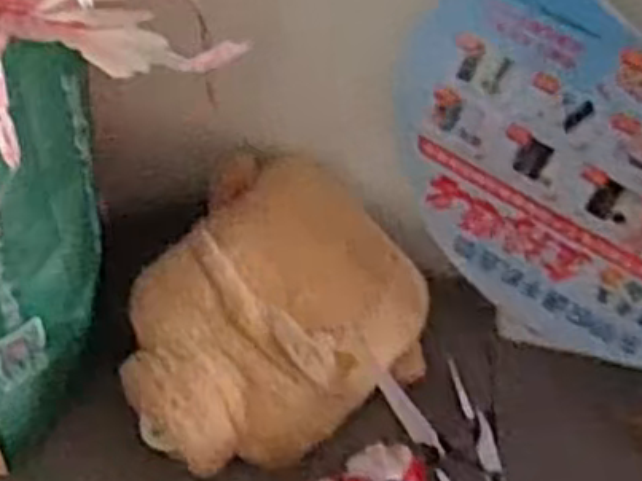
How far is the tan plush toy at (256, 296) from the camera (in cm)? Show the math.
Opposite edges: (274, 154), (274, 469)
True span ≈ 19.4 cm
Apparent span = 469 - 154 = 315 px
Focal length ≈ 1020 px
Distance from the camera = focal length * true span / apparent span = 1020 * 19.4 / 315 = 62.8 cm
